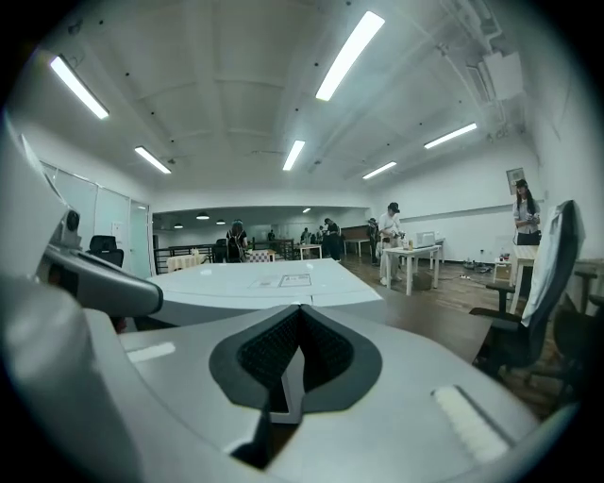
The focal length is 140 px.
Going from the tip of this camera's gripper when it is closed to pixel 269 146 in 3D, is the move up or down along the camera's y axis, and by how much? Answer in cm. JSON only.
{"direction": "up", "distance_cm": 262.5}

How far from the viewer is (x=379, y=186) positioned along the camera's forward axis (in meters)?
5.249

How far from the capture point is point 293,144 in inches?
96.91

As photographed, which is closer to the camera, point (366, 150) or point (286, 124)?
point (286, 124)

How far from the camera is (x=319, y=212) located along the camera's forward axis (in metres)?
6.180

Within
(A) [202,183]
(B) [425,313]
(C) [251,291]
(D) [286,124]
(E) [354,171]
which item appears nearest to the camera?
(C) [251,291]

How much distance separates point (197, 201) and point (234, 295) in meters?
5.153

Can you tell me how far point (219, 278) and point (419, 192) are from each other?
215.55 inches

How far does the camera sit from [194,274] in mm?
285

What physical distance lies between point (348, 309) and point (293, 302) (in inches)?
2.57

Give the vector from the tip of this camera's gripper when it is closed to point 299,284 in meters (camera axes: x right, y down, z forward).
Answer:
(0.003, 0.020, 0.106)

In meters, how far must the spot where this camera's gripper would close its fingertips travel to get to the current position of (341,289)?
0.098

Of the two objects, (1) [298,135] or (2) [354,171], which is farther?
(2) [354,171]

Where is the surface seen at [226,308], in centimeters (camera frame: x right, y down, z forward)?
(-9.1, 8.6, 14.9)

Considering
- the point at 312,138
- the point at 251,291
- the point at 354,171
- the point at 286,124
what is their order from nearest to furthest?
the point at 251,291 → the point at 286,124 → the point at 312,138 → the point at 354,171

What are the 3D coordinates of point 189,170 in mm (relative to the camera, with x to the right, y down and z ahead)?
(-3773, -2236, 3780)

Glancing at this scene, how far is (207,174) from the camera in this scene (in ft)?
13.063

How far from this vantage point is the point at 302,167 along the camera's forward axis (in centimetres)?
479.6

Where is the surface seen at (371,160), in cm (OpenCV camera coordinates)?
(228.5, -252.6, 413.1)

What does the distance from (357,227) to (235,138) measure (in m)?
5.611

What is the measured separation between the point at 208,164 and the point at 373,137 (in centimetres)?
500.8

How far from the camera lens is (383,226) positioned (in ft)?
8.692

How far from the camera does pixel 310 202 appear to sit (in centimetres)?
502.1

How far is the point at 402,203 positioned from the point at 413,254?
3552 mm

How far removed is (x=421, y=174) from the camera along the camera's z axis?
3.548 meters

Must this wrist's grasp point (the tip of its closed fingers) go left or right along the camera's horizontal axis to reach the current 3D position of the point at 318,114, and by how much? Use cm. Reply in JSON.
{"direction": "right", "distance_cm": 35.8}

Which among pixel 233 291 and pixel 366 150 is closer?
pixel 233 291
